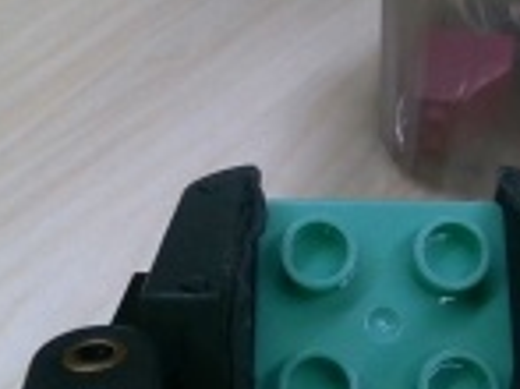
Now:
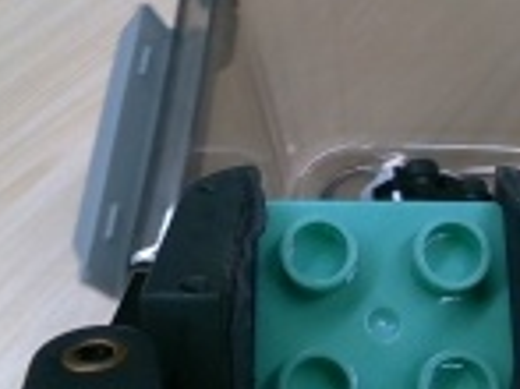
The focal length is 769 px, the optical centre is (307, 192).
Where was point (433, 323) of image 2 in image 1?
moved
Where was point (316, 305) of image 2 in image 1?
moved
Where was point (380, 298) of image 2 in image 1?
moved
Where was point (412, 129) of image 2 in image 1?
out of view
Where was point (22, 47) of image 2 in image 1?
out of view
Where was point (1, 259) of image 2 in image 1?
out of view
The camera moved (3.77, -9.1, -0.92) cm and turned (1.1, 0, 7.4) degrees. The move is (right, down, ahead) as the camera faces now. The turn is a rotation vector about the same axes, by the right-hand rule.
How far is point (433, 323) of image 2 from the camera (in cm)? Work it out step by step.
Same point in image 1: it moved, so can't triangulate
Depth by eye ≈ 9.4 cm
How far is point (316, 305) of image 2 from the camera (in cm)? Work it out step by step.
Same point in image 1: it moved, so can't triangulate
Depth by eye ≈ 9.4 cm
